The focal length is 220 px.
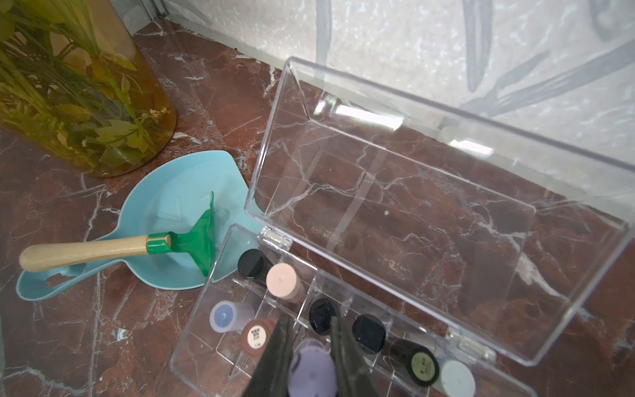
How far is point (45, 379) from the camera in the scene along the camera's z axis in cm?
19.8

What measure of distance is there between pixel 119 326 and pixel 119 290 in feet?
0.11

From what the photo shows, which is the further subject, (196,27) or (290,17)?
(196,27)

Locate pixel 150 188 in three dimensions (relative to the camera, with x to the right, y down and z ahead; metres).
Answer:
(-0.183, -0.012, 0.257)

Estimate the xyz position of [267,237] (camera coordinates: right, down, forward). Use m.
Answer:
(-0.027, 0.022, 0.142)

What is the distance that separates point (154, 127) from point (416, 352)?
0.35 meters

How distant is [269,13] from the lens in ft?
1.12

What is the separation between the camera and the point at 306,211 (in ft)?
0.83

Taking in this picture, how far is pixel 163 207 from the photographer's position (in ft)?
0.86

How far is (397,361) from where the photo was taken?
0.14 meters

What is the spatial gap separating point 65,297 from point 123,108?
0.20m

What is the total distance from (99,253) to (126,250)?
0.02 meters

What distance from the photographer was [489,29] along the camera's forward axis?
21.9 centimetres

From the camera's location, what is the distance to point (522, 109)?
0.25m

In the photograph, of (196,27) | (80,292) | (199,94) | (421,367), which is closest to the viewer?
(421,367)

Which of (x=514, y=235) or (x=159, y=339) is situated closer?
(x=159, y=339)

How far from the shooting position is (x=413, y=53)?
0.27m
